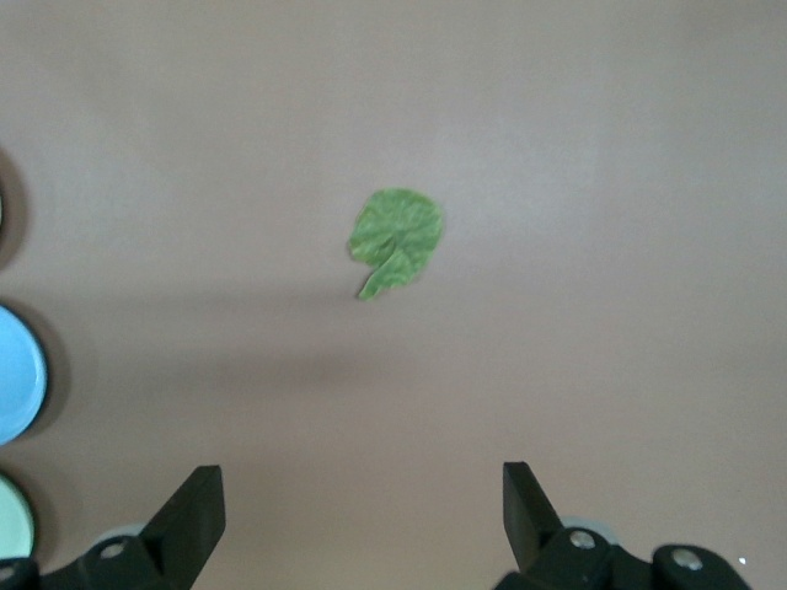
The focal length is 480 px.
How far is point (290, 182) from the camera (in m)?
0.579
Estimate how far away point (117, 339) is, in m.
0.606
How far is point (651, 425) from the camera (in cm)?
61.1
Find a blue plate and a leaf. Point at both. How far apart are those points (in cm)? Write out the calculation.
Blue plate: at (22, 365), depth ≈ 59.8 cm
Leaf: at (397, 232), depth ≈ 58.4 cm
Offset in the image plane ≈ 50.4 cm
Depth offset = 59.8 - 58.4 = 1.4 cm
Straight-line distance = √(offset in the image plane² + depth offset²) = √(50.4² + 1.4²) = 50.4 cm
